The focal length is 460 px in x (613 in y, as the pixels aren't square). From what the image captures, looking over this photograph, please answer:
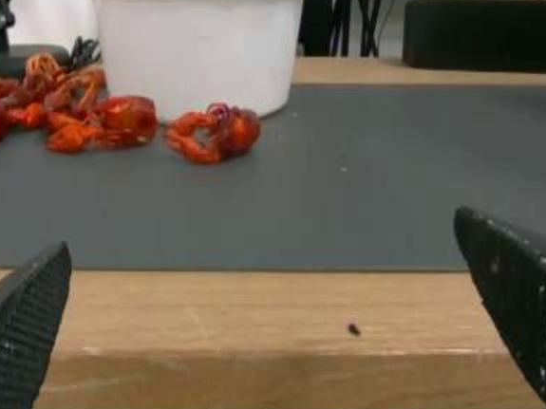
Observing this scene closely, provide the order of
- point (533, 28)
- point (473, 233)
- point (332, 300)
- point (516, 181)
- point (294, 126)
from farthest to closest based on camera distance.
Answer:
point (533, 28) → point (294, 126) → point (516, 181) → point (332, 300) → point (473, 233)

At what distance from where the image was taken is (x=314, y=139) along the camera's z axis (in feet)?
1.282

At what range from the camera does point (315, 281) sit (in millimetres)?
215

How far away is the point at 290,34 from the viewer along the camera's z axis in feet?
1.418

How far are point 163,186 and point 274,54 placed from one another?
17.2 cm

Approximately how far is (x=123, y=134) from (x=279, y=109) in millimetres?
172

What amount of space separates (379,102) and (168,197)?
0.305 m

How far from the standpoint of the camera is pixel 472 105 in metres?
0.516

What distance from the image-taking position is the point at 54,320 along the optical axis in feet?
0.340

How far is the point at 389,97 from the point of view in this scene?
0.534 metres

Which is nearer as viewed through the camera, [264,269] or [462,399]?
[462,399]

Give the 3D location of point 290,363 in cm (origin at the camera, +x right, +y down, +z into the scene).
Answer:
(0.6, 4.4, 17.5)

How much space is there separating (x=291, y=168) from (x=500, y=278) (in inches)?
9.01

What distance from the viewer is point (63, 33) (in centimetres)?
74.5

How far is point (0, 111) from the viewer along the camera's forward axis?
0.358m

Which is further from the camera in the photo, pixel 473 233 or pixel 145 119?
pixel 145 119

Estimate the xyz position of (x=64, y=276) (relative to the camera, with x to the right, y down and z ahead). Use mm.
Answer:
(-52, 13, 110)

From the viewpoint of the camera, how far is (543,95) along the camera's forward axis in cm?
57.4

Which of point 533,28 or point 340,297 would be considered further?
point 533,28

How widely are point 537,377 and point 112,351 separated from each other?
0.133m

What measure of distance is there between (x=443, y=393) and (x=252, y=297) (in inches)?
3.11

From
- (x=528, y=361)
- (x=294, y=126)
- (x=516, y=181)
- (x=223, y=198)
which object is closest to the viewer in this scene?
(x=528, y=361)

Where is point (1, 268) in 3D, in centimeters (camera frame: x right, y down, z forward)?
(-13.0, 2.3, 20.8)
